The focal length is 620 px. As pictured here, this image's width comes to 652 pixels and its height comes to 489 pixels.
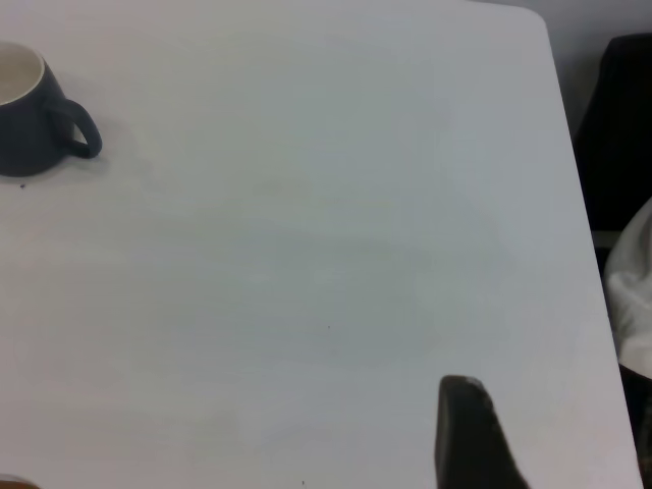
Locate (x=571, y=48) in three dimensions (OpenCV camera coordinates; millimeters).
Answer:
(335, -270, 836)

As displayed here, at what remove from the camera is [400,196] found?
0.594 meters

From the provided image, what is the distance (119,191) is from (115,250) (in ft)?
0.207

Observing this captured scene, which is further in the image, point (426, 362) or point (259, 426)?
point (426, 362)

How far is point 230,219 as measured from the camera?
0.562 metres

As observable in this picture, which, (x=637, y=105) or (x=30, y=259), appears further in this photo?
(x=637, y=105)

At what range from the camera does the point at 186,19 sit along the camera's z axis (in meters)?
0.694

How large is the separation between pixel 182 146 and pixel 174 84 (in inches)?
3.30

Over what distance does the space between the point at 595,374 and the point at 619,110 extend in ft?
1.392

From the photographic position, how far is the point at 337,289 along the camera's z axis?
21.07 inches

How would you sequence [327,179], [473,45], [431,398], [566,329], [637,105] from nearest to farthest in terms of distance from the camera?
[431,398], [566,329], [327,179], [473,45], [637,105]

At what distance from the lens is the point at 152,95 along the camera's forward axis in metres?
0.631

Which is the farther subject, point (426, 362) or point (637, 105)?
point (637, 105)

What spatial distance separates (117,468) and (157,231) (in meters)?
0.201

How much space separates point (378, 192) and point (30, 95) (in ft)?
1.018

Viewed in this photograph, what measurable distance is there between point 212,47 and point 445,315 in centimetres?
38.3

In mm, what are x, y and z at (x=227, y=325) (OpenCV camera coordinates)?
(-76, 62, 509)

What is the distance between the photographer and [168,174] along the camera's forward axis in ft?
1.909

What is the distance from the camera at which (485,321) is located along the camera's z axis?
533mm

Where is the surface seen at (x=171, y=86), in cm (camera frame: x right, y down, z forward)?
(-15.3, -16.8, 64.0)

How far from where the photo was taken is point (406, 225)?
0.577 meters

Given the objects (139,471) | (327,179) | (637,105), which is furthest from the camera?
(637,105)

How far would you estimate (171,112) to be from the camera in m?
0.621
